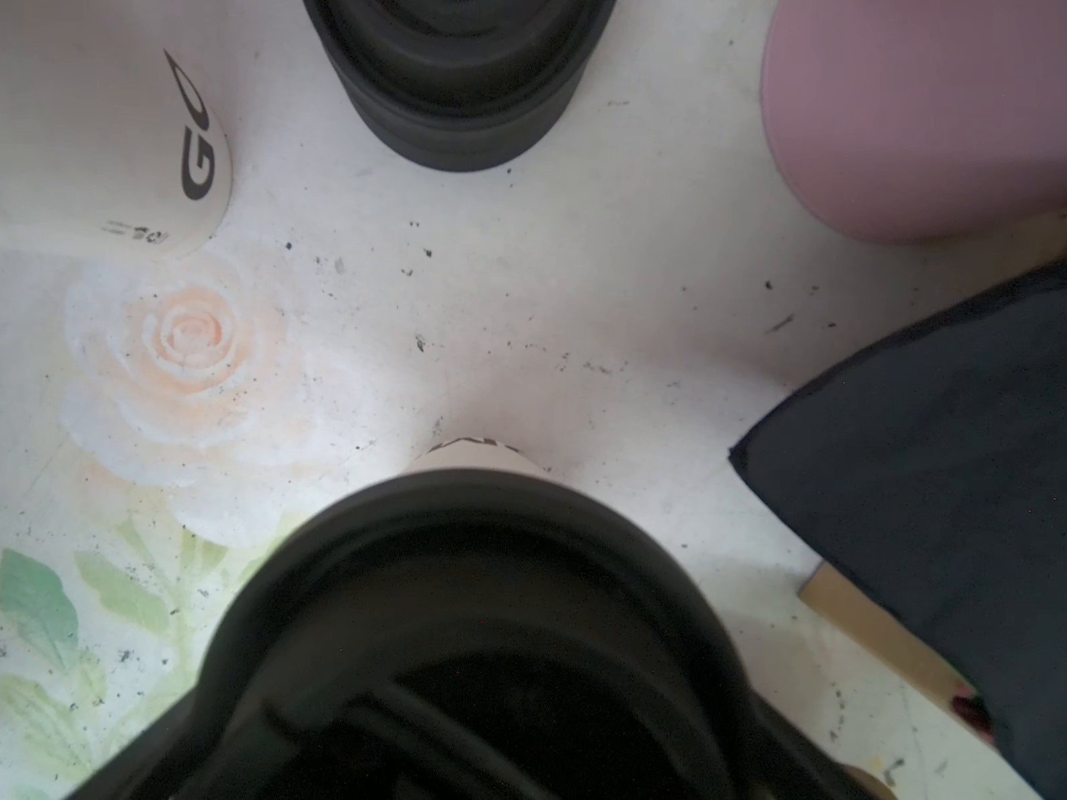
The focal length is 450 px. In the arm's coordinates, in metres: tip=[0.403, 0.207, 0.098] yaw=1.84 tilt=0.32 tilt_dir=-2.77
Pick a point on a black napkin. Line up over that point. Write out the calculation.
Black napkin: at (963, 485)
Where the gripper would land: (480, 518)
Error right in the picture ≈ 0.129 m
Error up in the picture ≈ 0.032 m
Picture right, in the arm's axes = (cos(yaw), sin(yaw)) = (cos(1.84), sin(1.84)) = (-0.266, 0.964)
Picture up, in the arm's axes = (-sin(yaw), cos(yaw)) = (-0.964, -0.266)
Move = error right · picture right + error up · picture up = 0.129 · (-0.266, 0.964) + 0.032 · (-0.964, -0.266) = (-0.065, 0.116) m
Goal = tip + move = (0.403, 0.207) + (-0.065, 0.116) = (0.338, 0.323) m
Distance to move = √((-0.065)² + 0.116²) = 0.133 m
Lined up already (within 0.02 m)? 0.133 ≥ 0.02, so no
